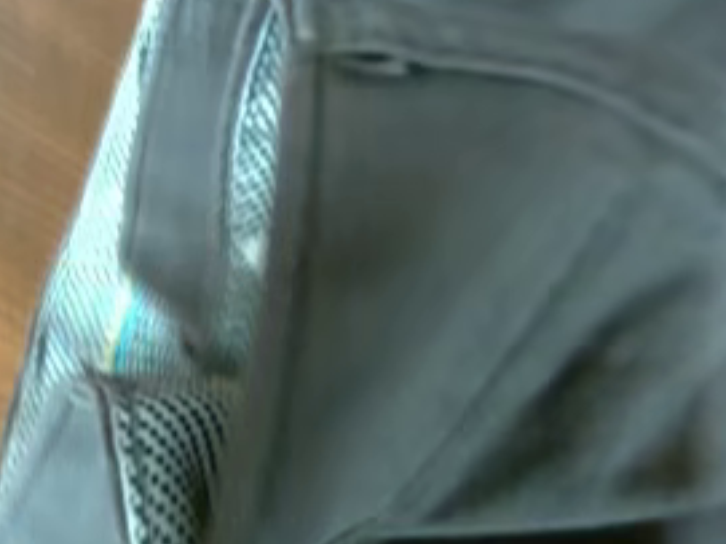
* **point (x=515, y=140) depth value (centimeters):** 21.2
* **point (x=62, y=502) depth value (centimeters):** 21.6
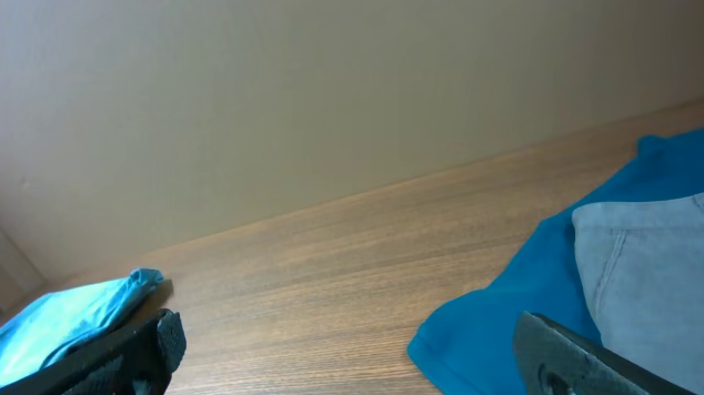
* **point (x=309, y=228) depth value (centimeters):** 60.0
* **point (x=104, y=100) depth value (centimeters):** 62.4
